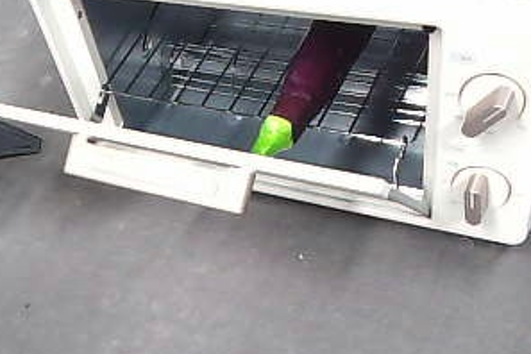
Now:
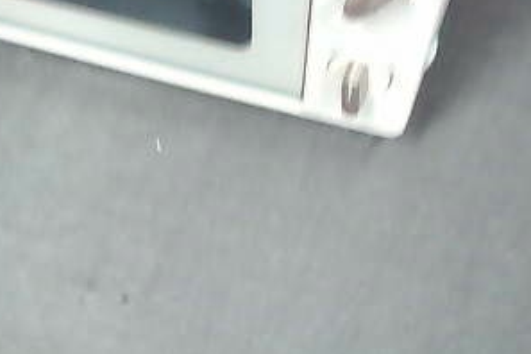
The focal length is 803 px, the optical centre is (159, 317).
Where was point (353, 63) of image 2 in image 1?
[474, 176]
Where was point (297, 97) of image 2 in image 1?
[425, 213]
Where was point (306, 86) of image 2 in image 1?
[433, 201]
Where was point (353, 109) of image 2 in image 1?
[476, 217]
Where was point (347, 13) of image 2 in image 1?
[466, 133]
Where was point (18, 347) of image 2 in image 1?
out of view
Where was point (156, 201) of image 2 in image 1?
[298, 301]
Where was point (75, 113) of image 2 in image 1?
[230, 231]
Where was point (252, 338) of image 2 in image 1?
out of view
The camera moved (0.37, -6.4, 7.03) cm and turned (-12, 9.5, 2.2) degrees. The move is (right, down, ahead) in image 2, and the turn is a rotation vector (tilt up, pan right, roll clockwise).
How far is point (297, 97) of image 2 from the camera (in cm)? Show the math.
Same point in image 1: (425, 213)
Lens distortion: small
Without the rotation = (425, 213) rotated by (12, -9.5, -2.2) degrees = (286, 34)
Parallax in y = 34 − 97 = -63 px
Pixels from centre = 34 − 317 = -283 px
Depth = (focal length × move down − pixels from centre × move ahead) / parallax = (803 × (-6.4) − (-283) × 7.03) / (-63) = (-5139.2 − (-1989.49)) / (-63) = -3149.71 / (-63) = 50.0 cm
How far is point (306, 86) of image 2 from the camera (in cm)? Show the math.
Same point in image 1: (433, 201)
Lens distortion: small
Without the rotation = (433, 201) rotated by (12, -9.5, -2.2) degrees = (293, 22)
Parallax in y = 22 − 86 = -64 px
Pixels from centre = 22 − 317 = -295 px
Depth = (focal length × move down − pixels from centre × move ahead) / parallax = (803 × (-6.4) − (-295) × 7.03) / (-64) = (-5139.2 − (-2073.85)) / (-64) = -3065.35 / (-64) = 47.9 cm
